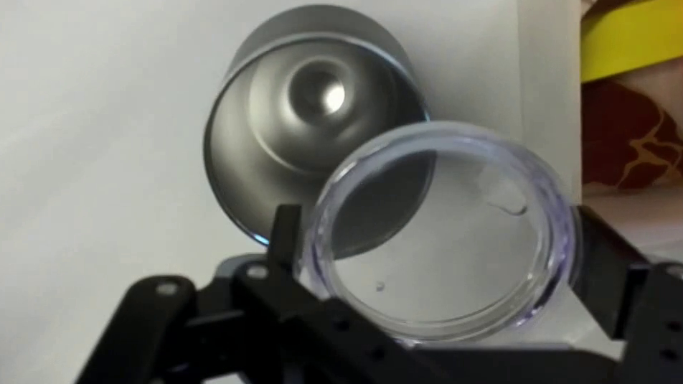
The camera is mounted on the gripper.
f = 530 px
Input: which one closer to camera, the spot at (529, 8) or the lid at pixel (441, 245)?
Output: The spot at (529, 8).
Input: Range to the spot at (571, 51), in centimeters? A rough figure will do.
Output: 21 cm.
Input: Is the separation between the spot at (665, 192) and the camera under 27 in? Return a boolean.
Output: True
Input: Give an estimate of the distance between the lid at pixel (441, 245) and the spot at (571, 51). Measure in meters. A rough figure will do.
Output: 0.14 m.
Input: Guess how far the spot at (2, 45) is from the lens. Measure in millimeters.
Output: 265 mm.
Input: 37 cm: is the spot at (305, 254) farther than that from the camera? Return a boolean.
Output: False
